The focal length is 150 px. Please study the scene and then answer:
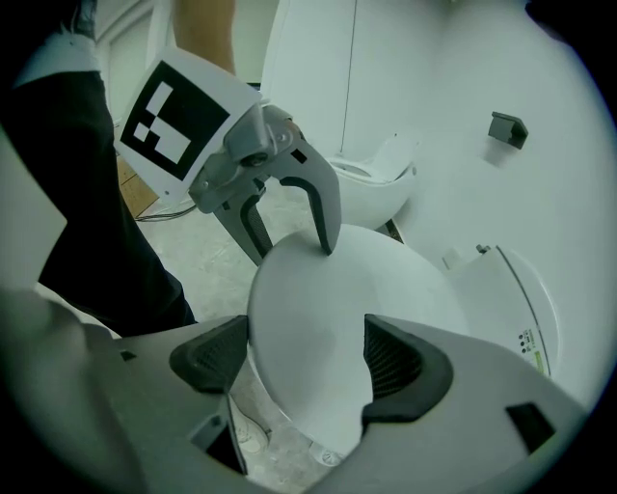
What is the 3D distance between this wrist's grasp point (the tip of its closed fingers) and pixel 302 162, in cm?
12.2

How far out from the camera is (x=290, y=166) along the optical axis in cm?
10.9

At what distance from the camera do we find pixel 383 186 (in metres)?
0.770

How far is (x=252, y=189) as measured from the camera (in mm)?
110

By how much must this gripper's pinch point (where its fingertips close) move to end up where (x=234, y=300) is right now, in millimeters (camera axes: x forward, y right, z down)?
(483, -317, 185)

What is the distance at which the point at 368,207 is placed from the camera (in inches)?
34.43

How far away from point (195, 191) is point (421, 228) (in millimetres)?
1146

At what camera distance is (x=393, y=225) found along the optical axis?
1.151m

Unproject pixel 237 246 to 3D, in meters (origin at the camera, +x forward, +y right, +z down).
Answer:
(0.770, -0.390, -0.002)

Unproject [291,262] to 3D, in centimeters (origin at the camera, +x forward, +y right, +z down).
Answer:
(14.7, -1.6, 1.6)

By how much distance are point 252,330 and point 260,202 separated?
1108 millimetres

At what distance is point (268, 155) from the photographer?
3.53 inches

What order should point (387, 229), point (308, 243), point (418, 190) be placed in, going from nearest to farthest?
point (308, 243)
point (418, 190)
point (387, 229)

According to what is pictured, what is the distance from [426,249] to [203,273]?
4.185ft

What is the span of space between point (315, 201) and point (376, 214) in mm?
919

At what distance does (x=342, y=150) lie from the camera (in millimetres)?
1306

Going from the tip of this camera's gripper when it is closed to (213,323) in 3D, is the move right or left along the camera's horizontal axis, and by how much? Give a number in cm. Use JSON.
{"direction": "left", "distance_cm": 4.6}

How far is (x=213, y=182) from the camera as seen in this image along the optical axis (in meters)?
0.092

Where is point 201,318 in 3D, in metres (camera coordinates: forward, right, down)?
(0.509, -0.457, 0.309)

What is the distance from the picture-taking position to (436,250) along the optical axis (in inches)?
27.53

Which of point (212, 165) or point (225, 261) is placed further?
point (225, 261)

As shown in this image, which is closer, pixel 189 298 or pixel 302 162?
pixel 302 162

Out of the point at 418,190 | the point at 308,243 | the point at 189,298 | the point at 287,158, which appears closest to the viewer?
the point at 287,158

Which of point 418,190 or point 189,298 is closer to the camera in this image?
point 189,298

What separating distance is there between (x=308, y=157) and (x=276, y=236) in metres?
0.793

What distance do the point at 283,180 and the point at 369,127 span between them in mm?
1574

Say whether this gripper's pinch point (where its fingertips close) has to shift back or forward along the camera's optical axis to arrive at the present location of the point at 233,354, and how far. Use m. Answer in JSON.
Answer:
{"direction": "back", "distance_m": 0.035}
